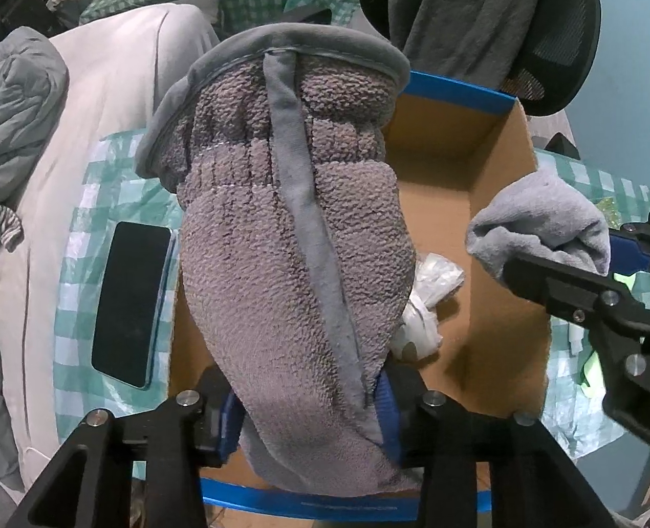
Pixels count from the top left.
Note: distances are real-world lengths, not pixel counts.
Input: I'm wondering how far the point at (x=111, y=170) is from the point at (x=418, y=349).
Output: About 36.9 cm
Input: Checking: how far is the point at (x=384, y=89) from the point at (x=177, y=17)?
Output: About 106.5 cm
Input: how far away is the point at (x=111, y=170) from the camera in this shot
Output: About 29.1 cm
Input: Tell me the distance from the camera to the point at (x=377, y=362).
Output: About 8.8 cm
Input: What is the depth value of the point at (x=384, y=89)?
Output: About 7.4 cm
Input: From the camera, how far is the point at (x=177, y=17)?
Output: About 68.1 cm
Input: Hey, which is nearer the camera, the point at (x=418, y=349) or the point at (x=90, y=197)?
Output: The point at (x=418, y=349)
